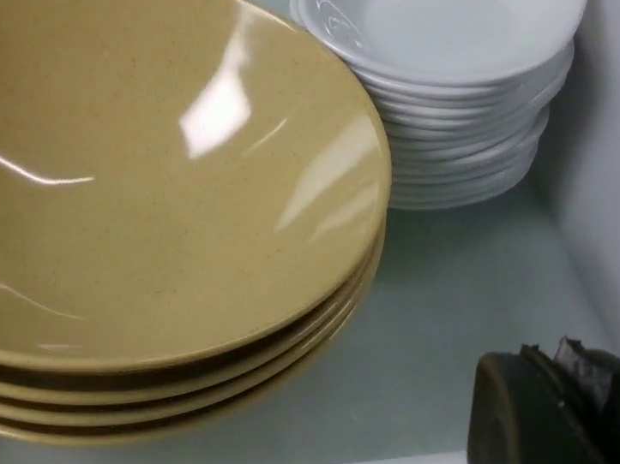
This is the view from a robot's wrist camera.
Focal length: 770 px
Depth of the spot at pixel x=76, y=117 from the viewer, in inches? approximately 14.5in
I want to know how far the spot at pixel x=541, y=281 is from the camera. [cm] approximately 40.3cm
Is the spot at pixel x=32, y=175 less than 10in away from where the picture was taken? no
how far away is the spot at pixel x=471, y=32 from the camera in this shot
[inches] approximately 14.9in
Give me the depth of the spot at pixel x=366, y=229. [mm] approximately 275mm
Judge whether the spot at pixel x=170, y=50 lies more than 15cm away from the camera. yes
